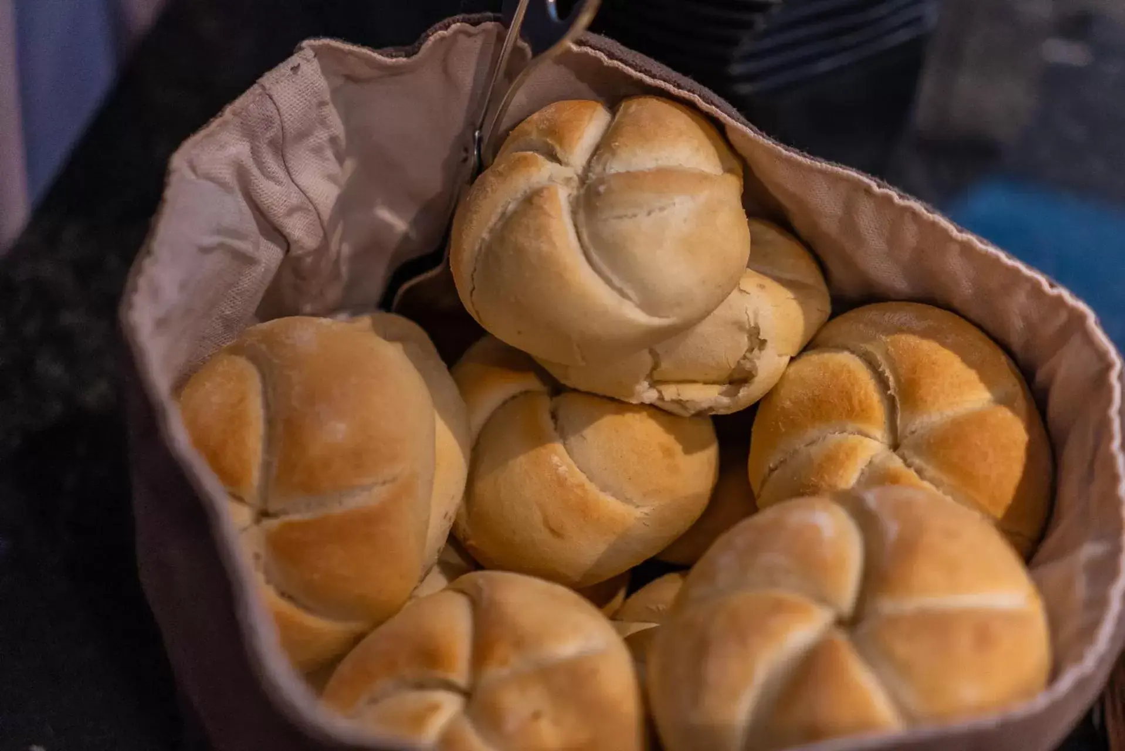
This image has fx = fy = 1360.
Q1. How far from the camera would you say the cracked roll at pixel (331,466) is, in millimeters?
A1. 372 millimeters

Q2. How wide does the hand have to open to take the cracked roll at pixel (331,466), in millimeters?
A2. 92 millimeters

